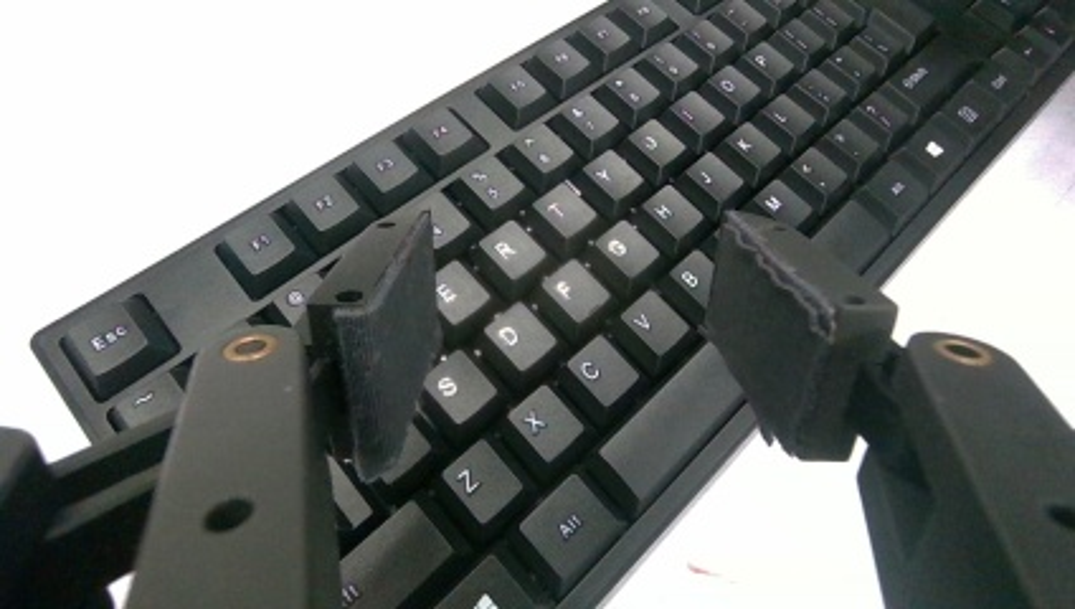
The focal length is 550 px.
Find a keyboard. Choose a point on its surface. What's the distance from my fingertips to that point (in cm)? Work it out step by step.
Where the fingertips would meet: at (562, 280), depth ≈ 10.8 cm
Keyboard: at (728, 130), depth ≈ 17.2 cm
Ahead = object depth − fingertip depth = 17.2 − 10.8 = 6.4 cm
Right of the fingertips ≈ 5.5 cm
Down from the fingertips ≈ -5.0 cm
Total distance = √(ahead² + right² + down²) = √(6.4² + 5.5² + (-5.0)²) = 9.8 cm
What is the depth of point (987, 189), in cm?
19.5
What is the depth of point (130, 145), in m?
0.168
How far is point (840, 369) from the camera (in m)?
0.074
